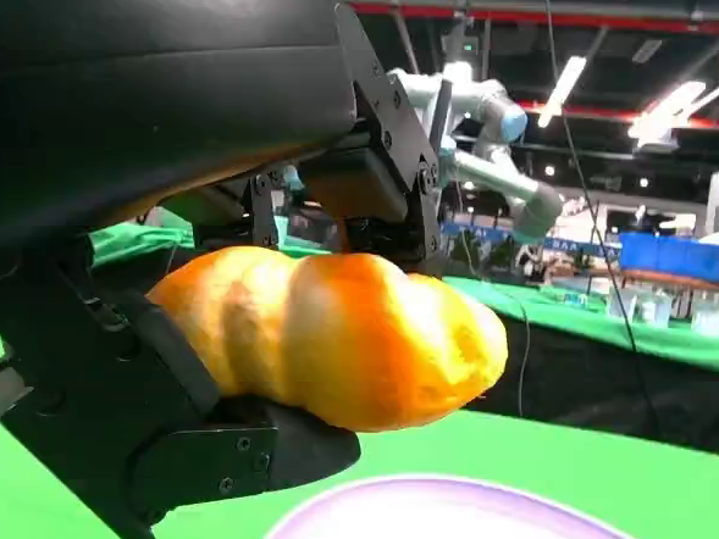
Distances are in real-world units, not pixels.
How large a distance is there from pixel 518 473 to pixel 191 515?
0.232 m

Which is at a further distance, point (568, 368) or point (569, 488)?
point (568, 368)

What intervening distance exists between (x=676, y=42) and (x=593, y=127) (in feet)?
4.656

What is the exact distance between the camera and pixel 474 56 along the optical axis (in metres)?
5.815

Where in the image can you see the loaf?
(335, 335)

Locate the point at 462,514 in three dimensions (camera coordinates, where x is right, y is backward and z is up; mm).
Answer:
(56, -262, -135)

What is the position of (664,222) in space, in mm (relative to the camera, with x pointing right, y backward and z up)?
(3735, -5788, 579)

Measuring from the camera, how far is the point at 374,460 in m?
0.346

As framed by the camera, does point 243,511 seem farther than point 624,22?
No

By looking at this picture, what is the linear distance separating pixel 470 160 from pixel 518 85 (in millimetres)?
4975

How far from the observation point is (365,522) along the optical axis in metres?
0.245

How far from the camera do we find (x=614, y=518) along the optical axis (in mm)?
304

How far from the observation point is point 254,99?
0.070 meters

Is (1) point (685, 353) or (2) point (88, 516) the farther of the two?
(1) point (685, 353)

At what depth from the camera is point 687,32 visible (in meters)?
4.145

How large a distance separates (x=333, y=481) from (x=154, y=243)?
0.857 metres

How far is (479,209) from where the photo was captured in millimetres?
5349

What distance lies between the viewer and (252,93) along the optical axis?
0.070 m
